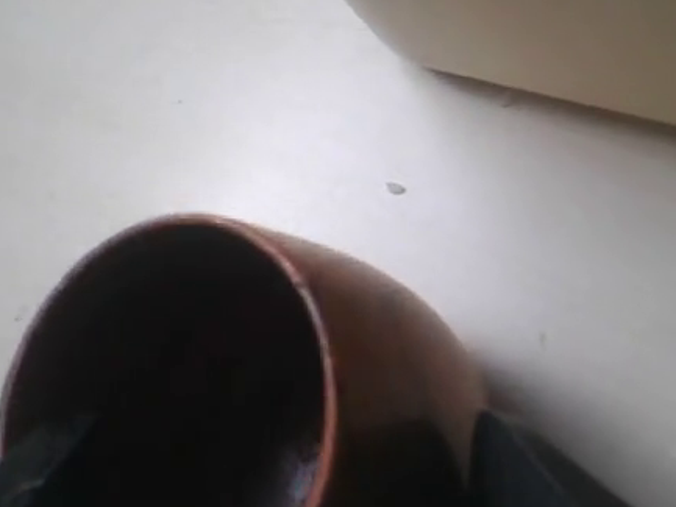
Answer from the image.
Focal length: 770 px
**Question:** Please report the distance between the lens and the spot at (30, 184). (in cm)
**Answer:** 28.2 cm

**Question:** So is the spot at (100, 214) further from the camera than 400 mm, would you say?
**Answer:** no

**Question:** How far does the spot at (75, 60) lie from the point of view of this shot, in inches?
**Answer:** 11.7 in

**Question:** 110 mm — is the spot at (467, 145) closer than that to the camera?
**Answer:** no

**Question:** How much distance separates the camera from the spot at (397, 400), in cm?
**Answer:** 11.2 cm

